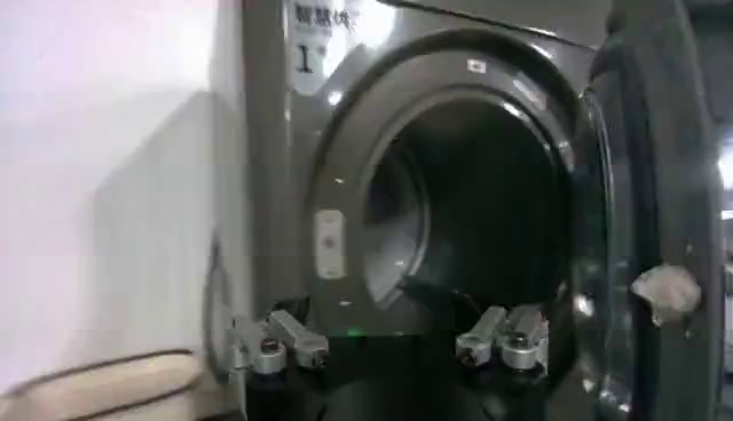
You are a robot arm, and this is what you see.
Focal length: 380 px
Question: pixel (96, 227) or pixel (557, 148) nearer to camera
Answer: pixel (557, 148)

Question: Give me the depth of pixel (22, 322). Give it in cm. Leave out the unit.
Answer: 108.3

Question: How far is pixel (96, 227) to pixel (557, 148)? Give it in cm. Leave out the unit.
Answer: 127.8

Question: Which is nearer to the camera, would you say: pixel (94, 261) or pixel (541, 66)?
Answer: pixel (541, 66)

